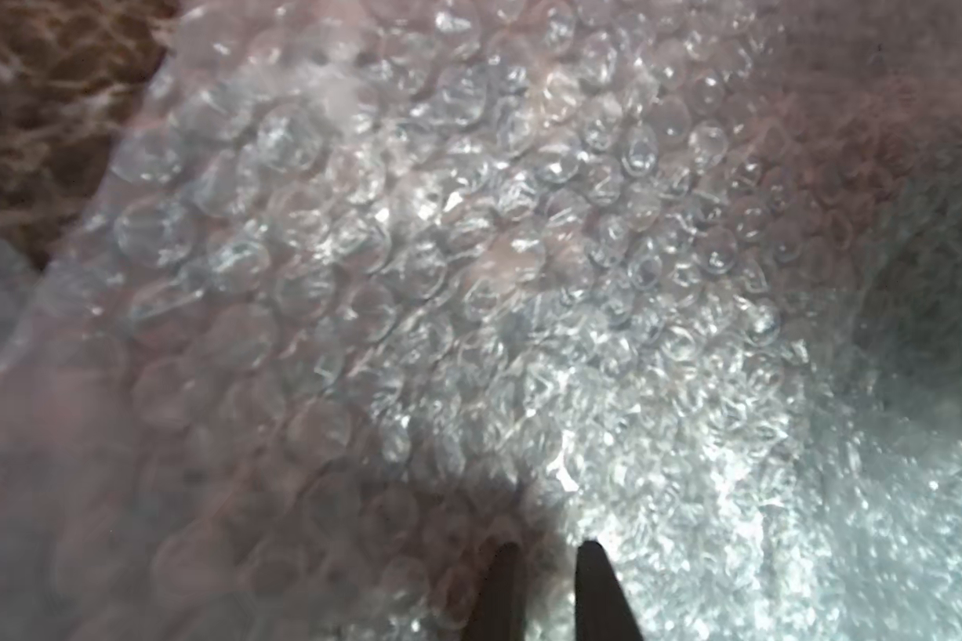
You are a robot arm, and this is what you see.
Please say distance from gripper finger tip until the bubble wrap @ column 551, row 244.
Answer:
Roughly 0.056 meters.
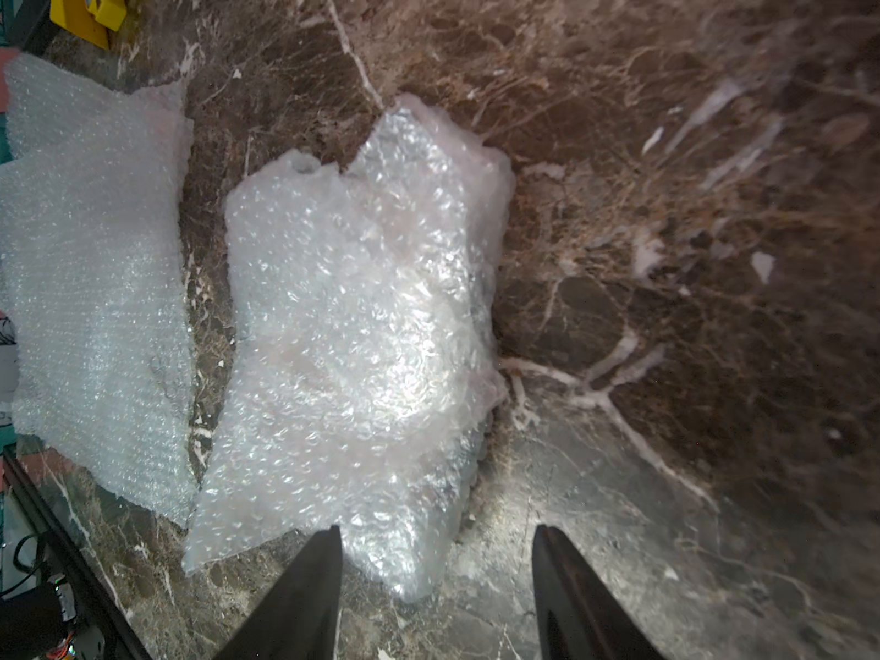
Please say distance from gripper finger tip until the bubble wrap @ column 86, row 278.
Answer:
Roughly 0.420 meters.
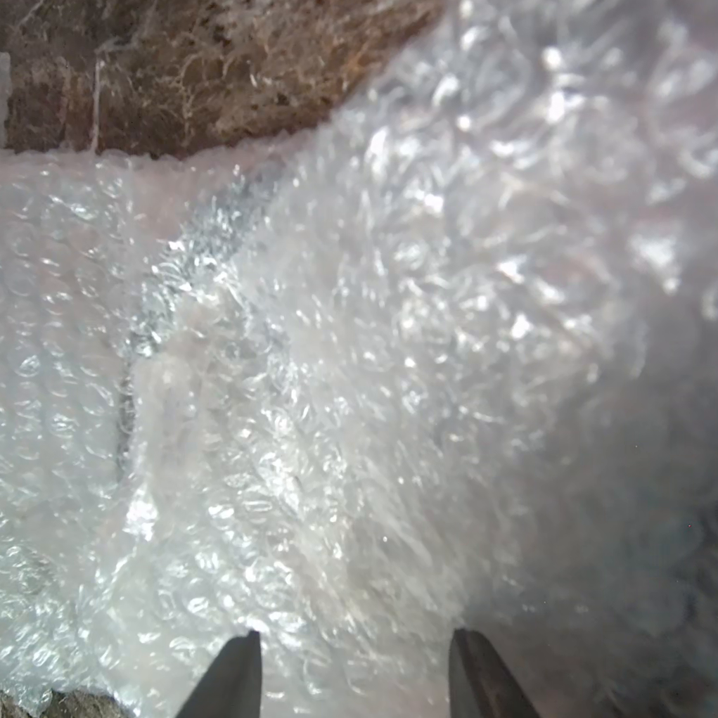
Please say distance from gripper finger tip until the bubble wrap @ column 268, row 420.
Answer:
Roughly 0.056 meters.
